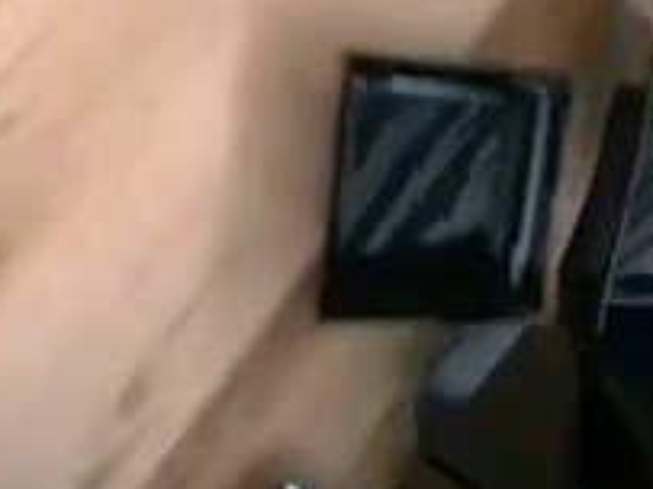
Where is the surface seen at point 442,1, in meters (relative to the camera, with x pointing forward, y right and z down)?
(0.246, 0.028, -0.058)

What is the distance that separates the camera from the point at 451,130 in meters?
0.246

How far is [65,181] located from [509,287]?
0.109m

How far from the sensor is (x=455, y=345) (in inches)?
10.75

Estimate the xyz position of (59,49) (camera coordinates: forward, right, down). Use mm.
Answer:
(216, -52, -39)

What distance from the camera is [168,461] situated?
0.251 meters

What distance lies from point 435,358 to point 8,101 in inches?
4.81

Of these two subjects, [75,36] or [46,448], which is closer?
[75,36]

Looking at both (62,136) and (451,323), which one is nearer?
(62,136)

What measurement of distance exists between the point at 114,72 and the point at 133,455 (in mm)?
87

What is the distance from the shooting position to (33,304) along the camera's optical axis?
0.229 meters

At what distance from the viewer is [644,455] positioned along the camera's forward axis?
0.074 metres

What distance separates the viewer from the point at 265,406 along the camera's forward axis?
0.257 m

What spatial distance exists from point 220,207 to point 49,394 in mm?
53

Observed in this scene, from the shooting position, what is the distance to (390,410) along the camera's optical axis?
272 millimetres

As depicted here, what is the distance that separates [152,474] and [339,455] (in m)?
0.047

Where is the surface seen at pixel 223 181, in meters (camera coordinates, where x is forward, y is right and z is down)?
(0.237, -0.022, -0.014)

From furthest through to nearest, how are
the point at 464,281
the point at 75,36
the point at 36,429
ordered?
the point at 464,281, the point at 36,429, the point at 75,36

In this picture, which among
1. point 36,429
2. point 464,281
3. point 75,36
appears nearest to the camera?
point 75,36

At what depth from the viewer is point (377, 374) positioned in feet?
0.879

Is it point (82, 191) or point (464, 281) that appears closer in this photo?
point (82, 191)

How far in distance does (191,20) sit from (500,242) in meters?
0.093

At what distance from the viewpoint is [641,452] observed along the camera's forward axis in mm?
74
